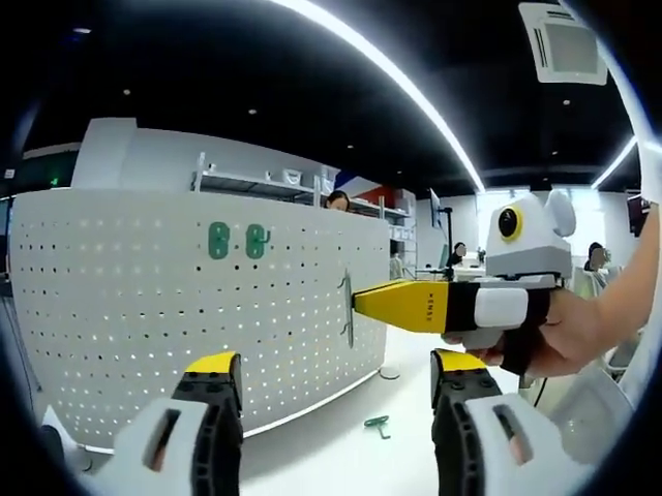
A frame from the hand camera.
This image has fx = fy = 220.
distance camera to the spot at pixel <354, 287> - 0.409 meters.
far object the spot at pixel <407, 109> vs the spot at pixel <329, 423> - The spot at pixel <407, 109>.
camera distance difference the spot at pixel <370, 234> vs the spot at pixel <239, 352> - 0.190 meters.
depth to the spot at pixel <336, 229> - 0.374 meters.
